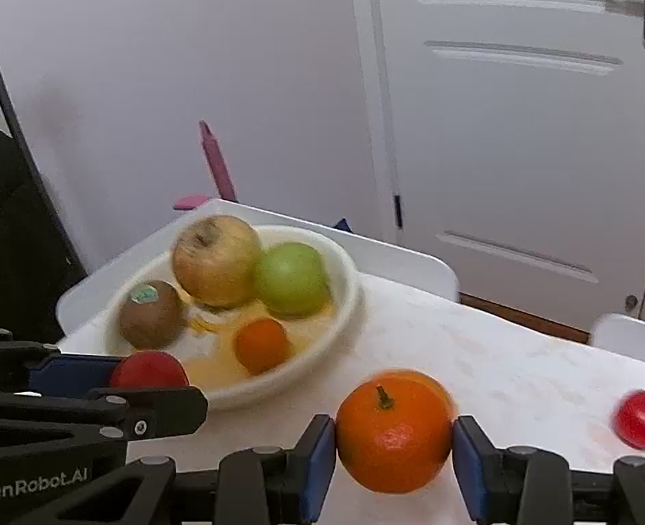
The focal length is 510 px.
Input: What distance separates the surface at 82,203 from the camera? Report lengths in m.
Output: 0.845 m
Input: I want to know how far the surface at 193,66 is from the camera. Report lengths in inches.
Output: 37.2 in
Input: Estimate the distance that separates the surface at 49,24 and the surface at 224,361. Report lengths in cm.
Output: 70.4 cm
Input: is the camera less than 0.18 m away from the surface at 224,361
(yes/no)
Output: no
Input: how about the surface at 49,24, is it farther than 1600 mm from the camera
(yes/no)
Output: no
